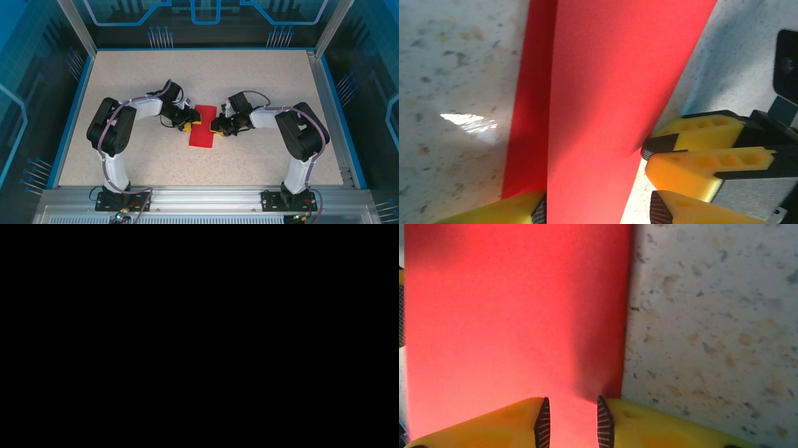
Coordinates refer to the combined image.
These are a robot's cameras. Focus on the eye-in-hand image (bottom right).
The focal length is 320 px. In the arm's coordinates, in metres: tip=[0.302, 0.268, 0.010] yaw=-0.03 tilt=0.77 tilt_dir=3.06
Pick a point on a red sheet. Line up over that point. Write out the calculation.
Red sheet: at (512, 243)
Where the gripper would land: (580, 407)
Gap right in the picture ≈ -0.023 m
Gap up in the picture ≈ 0.046 m
Picture right, in the arm's axes = (cos(yaw), sin(yaw)) = (cos(-0.03), sin(-0.03)) = (1.000, -0.030)
Picture up, in the arm's axes = (-sin(yaw), cos(yaw)) = (0.030, 1.000)
Move = gap right × picture right + gap up × picture up = -0.023 × (1.000, -0.030) + 0.046 × (0.030, 1.000) = (-0.022, 0.047) m
Target = tip + move = (0.302, 0.268) + (-0.022, 0.047) = (0.280, 0.315) m
Length of the move = √((-0.022)² + 0.047²) = 0.052 m
Lined up before moving (within 0.02 m)? 0.052 ≥ 0.02, so no
